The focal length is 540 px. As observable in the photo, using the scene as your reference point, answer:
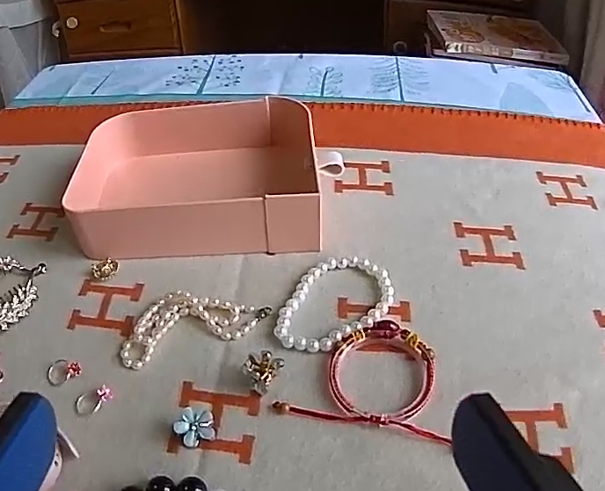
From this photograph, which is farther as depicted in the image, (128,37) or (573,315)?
(128,37)

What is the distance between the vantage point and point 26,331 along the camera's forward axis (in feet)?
1.038

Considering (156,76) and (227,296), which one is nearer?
(227,296)

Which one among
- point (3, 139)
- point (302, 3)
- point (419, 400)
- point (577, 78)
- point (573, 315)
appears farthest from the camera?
point (302, 3)

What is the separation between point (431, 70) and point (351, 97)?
11.5cm

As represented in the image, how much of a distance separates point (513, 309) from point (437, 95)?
0.899 feet

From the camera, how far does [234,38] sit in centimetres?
146.8

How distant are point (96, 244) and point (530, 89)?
466mm

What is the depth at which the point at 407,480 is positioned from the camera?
0.247 m

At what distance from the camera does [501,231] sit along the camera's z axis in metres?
0.374

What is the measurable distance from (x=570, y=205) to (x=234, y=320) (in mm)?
277

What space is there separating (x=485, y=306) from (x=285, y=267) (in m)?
0.133

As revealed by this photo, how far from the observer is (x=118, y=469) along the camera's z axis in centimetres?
25.2

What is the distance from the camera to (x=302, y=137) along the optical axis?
40.8 cm

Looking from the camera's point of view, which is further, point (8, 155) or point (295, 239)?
point (8, 155)

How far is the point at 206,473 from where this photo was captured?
0.252 meters

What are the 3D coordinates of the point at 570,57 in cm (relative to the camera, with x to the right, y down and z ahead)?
(53.0, -36.4, 91.5)

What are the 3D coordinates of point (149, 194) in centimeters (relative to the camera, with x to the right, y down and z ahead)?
(-12.0, -4.0, 41.1)

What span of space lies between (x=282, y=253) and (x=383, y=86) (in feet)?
0.850

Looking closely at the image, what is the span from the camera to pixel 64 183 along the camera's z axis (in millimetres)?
430

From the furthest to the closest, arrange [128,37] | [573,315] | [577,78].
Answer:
[128,37]
[577,78]
[573,315]

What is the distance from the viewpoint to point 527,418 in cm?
26.8

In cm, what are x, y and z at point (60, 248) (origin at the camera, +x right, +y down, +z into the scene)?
(-18.0, 0.2, 37.2)
